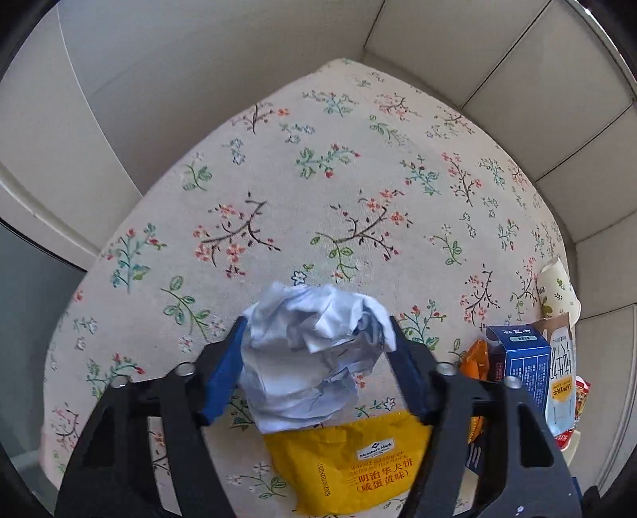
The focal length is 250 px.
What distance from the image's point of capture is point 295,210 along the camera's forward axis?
0.161 meters

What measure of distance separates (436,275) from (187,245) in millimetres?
174

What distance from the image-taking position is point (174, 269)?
5.12 inches

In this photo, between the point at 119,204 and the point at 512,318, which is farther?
the point at 512,318

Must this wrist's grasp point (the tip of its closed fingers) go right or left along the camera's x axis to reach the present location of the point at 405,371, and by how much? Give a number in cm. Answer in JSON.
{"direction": "right", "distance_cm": 3.3}

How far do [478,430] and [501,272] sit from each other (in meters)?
0.143

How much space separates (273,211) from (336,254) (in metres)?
0.050

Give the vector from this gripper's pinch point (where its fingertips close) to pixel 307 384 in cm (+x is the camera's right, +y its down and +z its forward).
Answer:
(-0.4, 1.6, -3.8)

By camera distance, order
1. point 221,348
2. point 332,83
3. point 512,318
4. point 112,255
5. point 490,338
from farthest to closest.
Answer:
point 332,83 → point 512,318 → point 490,338 → point 112,255 → point 221,348

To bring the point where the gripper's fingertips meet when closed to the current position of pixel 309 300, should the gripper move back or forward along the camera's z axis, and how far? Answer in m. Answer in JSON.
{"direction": "back", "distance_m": 0.037}

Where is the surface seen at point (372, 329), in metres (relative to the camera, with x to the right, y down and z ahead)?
(0.021, 0.027, 0.091)

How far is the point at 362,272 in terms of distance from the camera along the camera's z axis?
0.158 metres

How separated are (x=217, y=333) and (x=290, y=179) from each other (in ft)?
0.370

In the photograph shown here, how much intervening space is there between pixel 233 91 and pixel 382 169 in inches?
12.29

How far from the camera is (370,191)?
6.91 inches

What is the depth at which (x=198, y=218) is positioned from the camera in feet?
0.471

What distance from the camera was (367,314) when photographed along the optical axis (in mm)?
92

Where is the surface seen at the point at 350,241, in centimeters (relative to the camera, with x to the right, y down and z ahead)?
(2.2, -1.3, 16.3)

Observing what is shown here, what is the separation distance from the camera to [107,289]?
0.370 ft

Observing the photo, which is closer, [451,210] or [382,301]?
[382,301]

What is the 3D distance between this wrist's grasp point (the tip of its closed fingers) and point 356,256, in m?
0.055

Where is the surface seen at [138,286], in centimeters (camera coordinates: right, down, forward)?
(-10.9, 1.6, 12.0)

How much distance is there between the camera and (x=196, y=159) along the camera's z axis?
15.3 centimetres

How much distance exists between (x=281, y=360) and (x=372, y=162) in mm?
161

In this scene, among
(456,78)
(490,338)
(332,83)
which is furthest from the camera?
(456,78)

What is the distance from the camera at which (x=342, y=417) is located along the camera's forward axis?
5.06 inches

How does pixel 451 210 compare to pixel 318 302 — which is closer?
pixel 318 302
